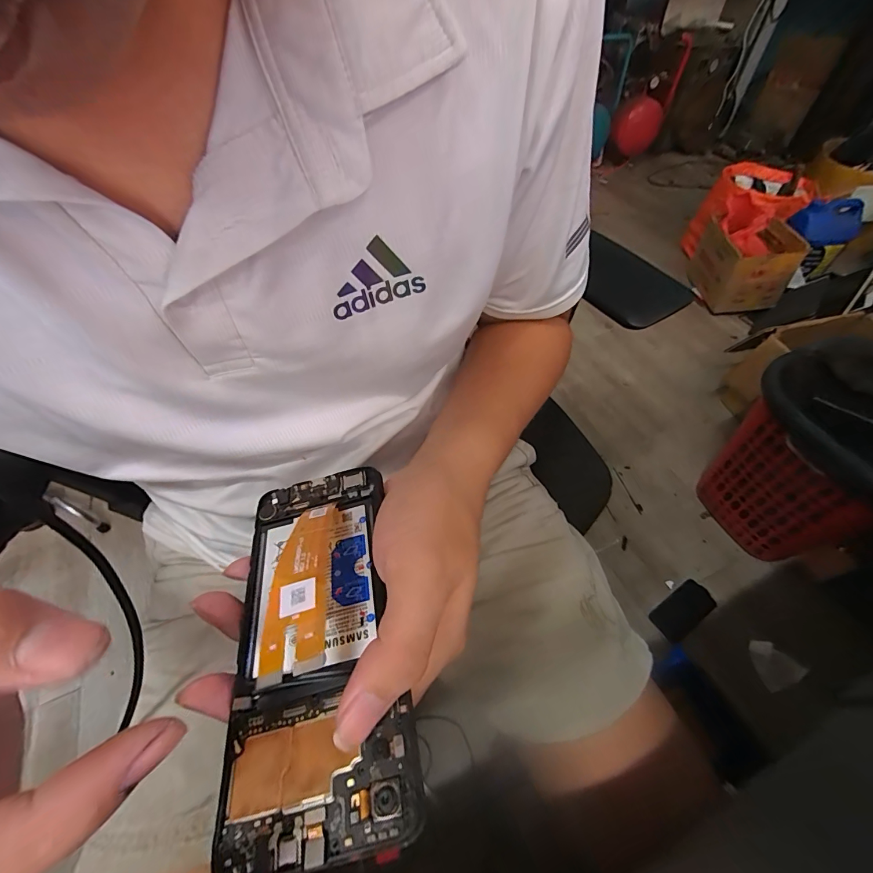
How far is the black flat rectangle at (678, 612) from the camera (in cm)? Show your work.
Opposite edges: (660, 632), (706, 589)
Actual span ≈ 12.9 cm
Apparent span = √((706 - 660)² + (632 - 589)²) = 63 px
Focal length ≈ 400 px
Depth = focal length × actual span / apparent span = 400 × 12.9 / 63 = 81.9 cm
